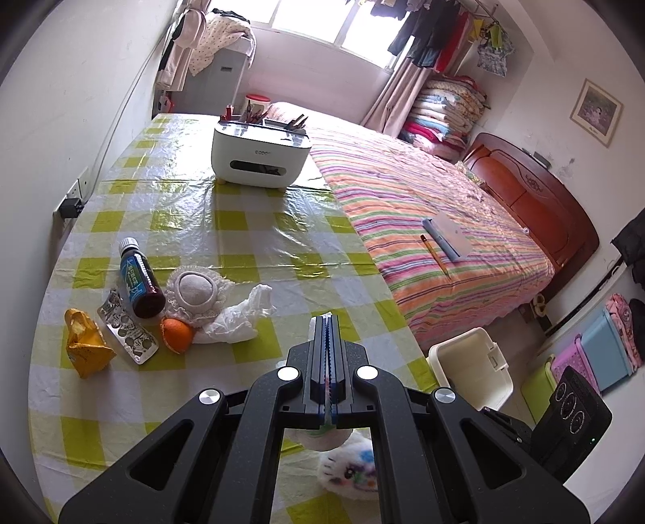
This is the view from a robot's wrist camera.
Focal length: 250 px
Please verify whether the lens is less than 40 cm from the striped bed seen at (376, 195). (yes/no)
no
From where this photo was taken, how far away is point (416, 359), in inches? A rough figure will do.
13
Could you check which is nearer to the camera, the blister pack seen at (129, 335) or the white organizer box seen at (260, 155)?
blister pack
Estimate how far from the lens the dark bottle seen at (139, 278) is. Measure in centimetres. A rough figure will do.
22
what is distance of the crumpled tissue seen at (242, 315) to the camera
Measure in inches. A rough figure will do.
10
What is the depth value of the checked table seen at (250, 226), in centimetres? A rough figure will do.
41
